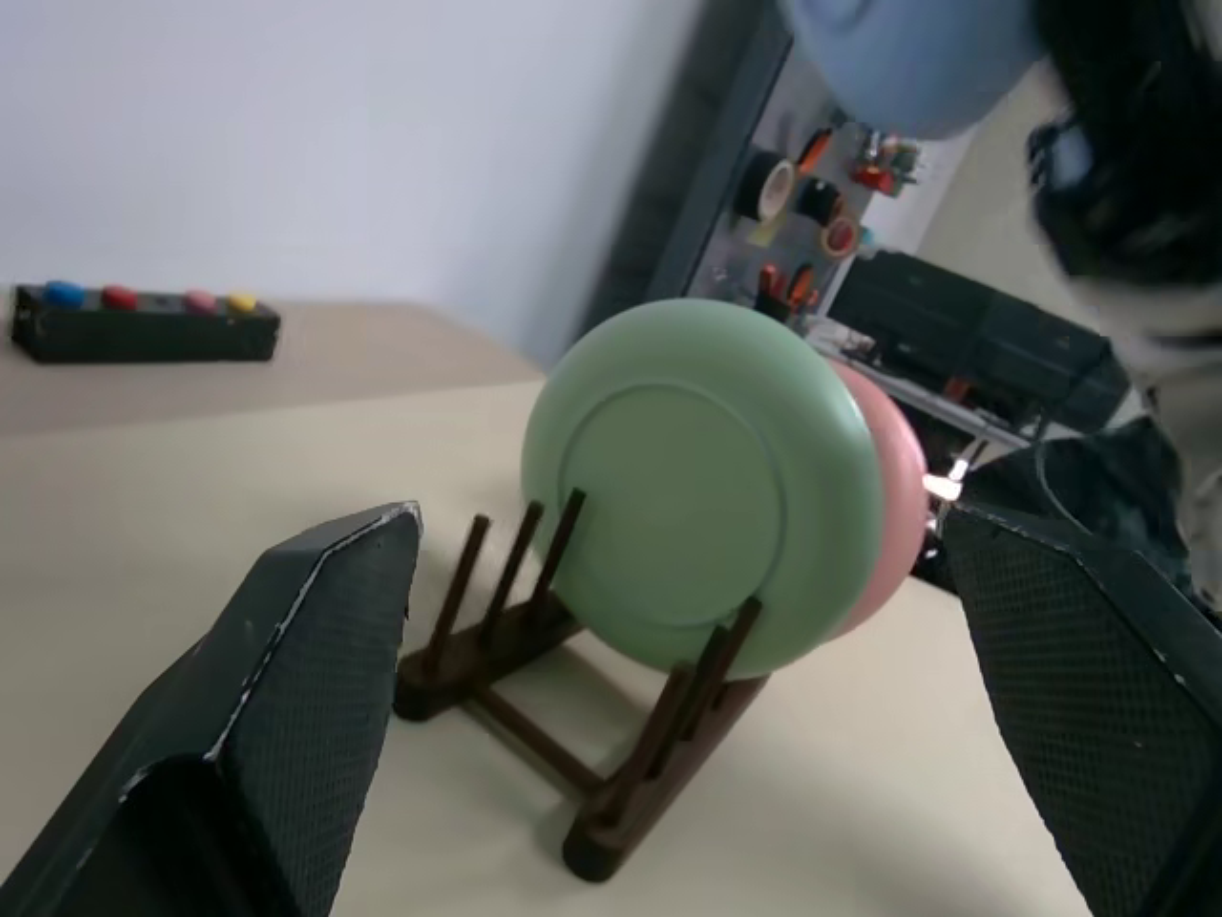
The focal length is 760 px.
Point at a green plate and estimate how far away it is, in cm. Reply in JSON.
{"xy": [711, 438], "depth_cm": 33.1}
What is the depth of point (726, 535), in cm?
33.7
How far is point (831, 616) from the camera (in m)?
0.331
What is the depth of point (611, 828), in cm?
29.5
